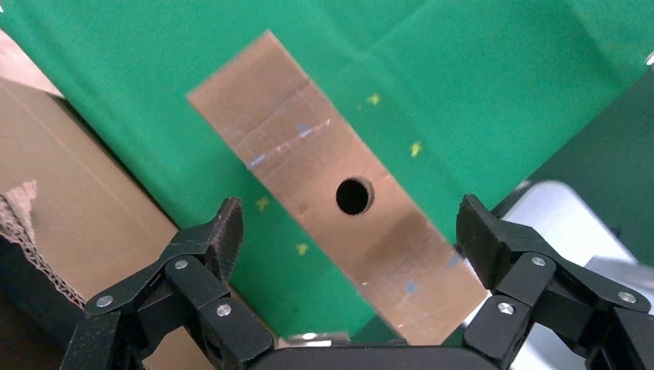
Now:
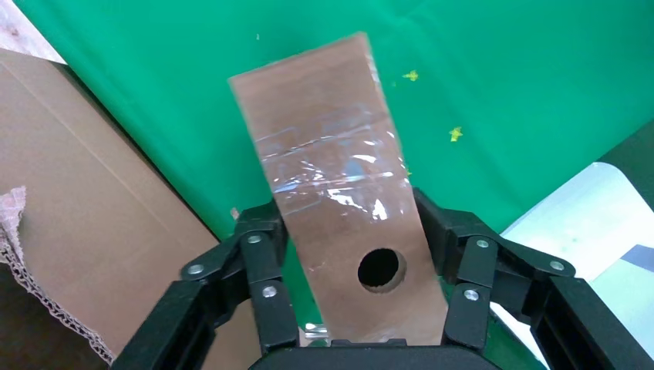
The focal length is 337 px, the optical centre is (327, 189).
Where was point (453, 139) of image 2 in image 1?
[414, 152]
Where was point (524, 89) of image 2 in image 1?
[469, 108]
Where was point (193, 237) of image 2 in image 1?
hidden
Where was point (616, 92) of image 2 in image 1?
[543, 109]
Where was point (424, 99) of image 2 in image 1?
[386, 118]
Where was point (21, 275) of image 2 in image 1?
[31, 253]
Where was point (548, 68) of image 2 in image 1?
[486, 91]
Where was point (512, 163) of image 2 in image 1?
[466, 172]
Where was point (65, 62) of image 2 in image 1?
[60, 93]
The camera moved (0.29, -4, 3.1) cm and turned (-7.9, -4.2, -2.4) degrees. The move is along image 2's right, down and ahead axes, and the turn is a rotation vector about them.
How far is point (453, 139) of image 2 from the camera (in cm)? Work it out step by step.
In image 1: (414, 152)
Lens distortion: small
Corrected for the turn = (414, 152) rotated by (7.9, 4.2, 2.4) degrees = (446, 107)
Disparity in y = 107 - 139 = -32 px
Pixels from centre = 107 - 189 = -82 px
Depth = (focal length * move down - pixels from centre * move ahead) / disparity = (337 * (-4) - (-82) * 3.1) / (-32) = (-1348 - (-254.2)) / (-32) = -1093.8 / (-32) = 34.2 cm
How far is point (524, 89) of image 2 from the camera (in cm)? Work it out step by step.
In image 1: (469, 108)
Lens distortion: small
Corrected for the turn = (469, 108) rotated by (7.9, 4.2, 2.4) degrees = (511, 60)
Disparity in y = 60 - 89 = -29 px
Pixels from centre = 60 - 189 = -129 px
Depth = (focal length * move down - pixels from centre * move ahead) / disparity = (337 * (-4) - (-129) * 3.1) / (-29) = (-1348 - (-399.9)) / (-29) = -948.1 / (-29) = 32.7 cm
